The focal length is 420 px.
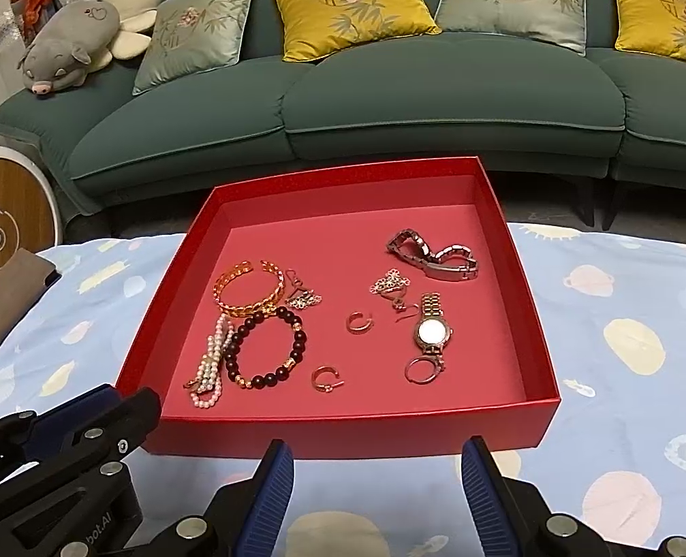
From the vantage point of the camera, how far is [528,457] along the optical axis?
0.626 ft

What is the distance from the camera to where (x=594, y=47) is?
90.5 centimetres

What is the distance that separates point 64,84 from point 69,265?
3.102ft

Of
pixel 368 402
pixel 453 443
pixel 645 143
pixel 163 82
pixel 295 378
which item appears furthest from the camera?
pixel 163 82

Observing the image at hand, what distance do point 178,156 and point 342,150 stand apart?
15.64 inches

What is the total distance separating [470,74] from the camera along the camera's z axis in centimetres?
75.2

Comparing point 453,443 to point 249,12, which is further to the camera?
point 249,12

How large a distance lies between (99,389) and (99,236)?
1404 millimetres

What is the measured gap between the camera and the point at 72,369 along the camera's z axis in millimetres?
308

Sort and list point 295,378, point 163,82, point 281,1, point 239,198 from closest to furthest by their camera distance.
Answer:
point 295,378, point 239,198, point 281,1, point 163,82

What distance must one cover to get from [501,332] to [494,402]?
53 mm

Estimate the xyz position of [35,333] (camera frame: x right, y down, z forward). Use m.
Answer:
(-0.331, 0.045, 0.358)

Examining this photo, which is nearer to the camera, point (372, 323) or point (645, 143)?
point (372, 323)

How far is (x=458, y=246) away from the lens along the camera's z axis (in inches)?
12.02

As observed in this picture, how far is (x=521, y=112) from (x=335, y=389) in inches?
27.33

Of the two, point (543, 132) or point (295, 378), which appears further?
point (543, 132)

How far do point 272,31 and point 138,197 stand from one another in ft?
2.10

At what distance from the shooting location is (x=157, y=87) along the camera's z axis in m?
1.14

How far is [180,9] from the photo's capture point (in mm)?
1115

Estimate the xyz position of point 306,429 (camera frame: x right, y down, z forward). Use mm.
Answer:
(-18, 70, 187)

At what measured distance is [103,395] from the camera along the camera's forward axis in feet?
0.52

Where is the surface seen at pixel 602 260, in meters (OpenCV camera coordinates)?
(0.203, -0.020, 0.287)

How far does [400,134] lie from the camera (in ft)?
2.60
